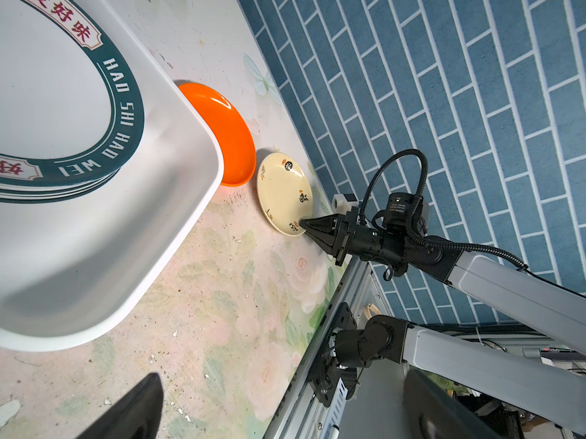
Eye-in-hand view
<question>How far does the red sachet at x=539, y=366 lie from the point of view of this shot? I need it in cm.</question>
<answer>I can't find the red sachet in this picture.</answer>
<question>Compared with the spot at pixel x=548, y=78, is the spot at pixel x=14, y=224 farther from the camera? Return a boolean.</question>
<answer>False</answer>
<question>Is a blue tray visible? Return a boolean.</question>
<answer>False</answer>
